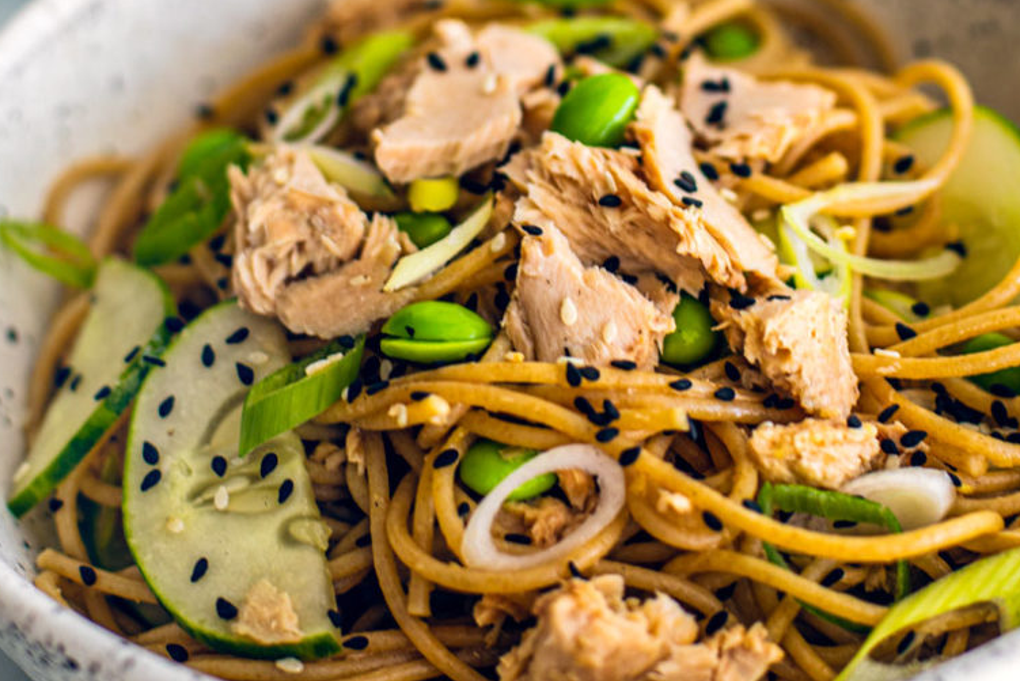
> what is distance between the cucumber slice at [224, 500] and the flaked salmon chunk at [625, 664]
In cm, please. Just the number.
6.1
